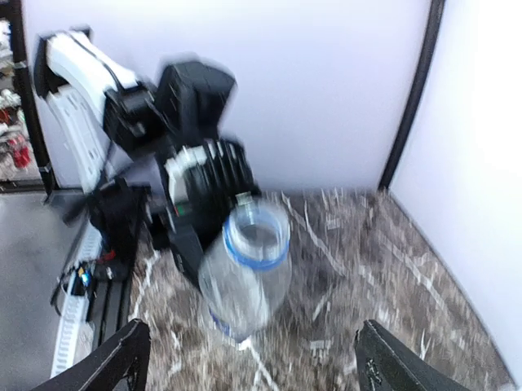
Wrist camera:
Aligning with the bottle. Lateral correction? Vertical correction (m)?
right by 0.004 m / up by 0.017 m
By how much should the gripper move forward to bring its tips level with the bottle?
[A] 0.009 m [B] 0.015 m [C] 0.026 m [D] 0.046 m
D
